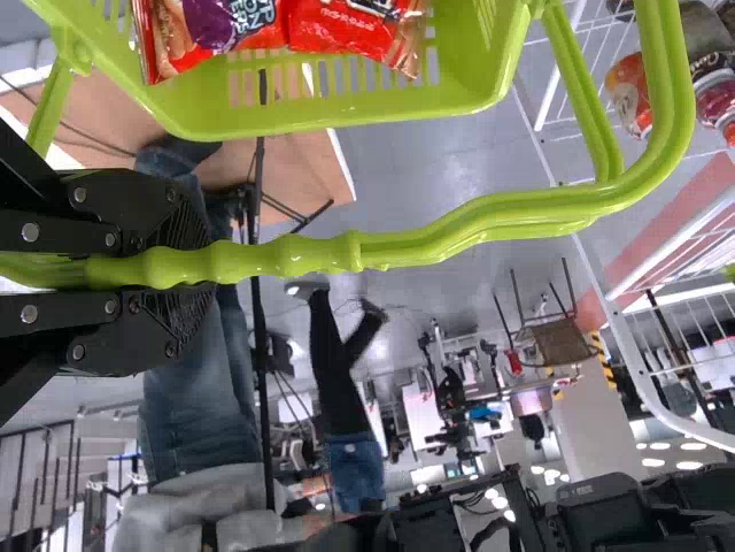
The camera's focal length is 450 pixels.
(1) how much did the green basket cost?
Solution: i can't tell the price of the basket from this photo.
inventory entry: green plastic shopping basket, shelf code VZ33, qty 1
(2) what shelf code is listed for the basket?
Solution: shelf code VZ33
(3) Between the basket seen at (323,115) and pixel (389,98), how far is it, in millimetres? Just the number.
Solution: 53
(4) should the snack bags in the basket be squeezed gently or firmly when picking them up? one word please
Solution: gently
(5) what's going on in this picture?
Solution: a black gripper is holding the handle of a lime green basket with snack bags in it, in an upside-down view of a busy indoor space with people, a chair and equipment in the background.
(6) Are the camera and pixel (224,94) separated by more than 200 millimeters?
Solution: yes
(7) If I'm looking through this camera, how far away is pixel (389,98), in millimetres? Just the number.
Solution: 343
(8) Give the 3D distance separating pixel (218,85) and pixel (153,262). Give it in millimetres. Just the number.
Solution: 255
